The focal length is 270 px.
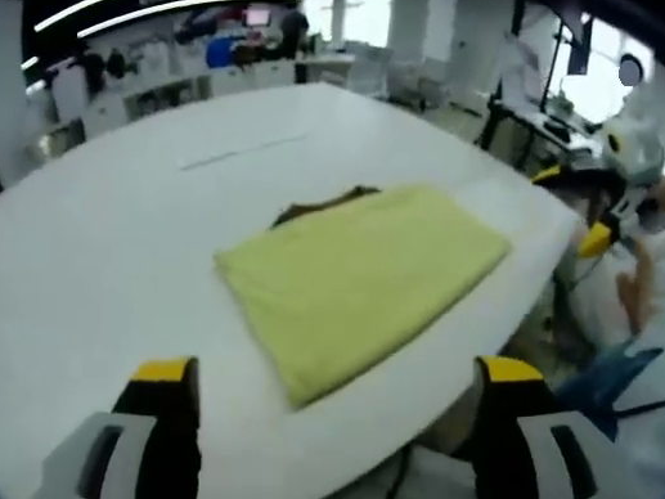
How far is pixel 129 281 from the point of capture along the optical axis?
0.28 metres

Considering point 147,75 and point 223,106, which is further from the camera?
point 147,75

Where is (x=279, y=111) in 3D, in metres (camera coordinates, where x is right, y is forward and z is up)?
(-0.165, 0.765, 0.430)

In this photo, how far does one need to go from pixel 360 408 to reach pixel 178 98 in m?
4.60

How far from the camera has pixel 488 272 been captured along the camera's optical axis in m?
0.33

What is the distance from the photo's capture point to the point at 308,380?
221 mm

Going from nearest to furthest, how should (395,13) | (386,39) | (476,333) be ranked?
(476,333) → (395,13) → (386,39)

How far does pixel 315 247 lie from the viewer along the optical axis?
341 millimetres

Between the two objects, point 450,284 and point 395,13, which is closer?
point 450,284

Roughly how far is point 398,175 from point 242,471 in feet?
1.67

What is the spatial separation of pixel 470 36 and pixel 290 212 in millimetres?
5074

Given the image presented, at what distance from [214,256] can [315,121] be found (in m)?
0.53

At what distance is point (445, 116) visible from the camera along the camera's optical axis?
3.65 metres

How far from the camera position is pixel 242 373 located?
0.22 meters

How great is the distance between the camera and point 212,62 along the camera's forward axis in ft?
5.99

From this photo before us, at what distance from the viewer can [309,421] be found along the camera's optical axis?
0.20 meters

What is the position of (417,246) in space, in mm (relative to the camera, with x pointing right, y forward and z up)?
(114, 356, 4)

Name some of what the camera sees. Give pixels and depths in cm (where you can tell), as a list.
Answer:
- white round table (80, 265)
- yellow-green garment (363, 278): 31.1 cm
